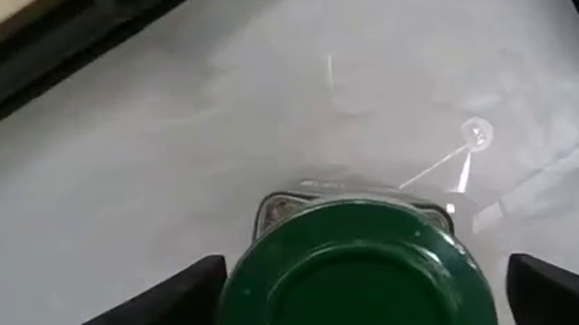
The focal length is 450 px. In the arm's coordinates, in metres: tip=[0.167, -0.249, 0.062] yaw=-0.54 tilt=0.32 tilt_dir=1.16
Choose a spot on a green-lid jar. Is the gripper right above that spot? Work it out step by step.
Green-lid jar: at (355, 320)
Where the gripper would land: (373, 273)
Error right in the image ≈ -0.005 m
Error up in the image ≈ 0.001 m
Image right, in the arm's axes = (cos(yaw), sin(yaw)) = (cos(-0.54), sin(-0.54)) = (0.858, -0.514)
Image up, in the arm's axes = (-sin(yaw), cos(yaw)) = (0.514, 0.858)
Move = error right · image right + error up · image up = -0.005 · (0.858, -0.514) + 0.001 · (0.514, 0.858) = (-0.004, 0.003) m
New position = tip + move = (0.167, -0.249) + (-0.004, 0.003) = (0.163, -0.246) m
Distance to move = √((-0.004)² + 0.003²) = 0.005 m
Lined up (within 0.02 m)? 0.005 < 0.02, so yes
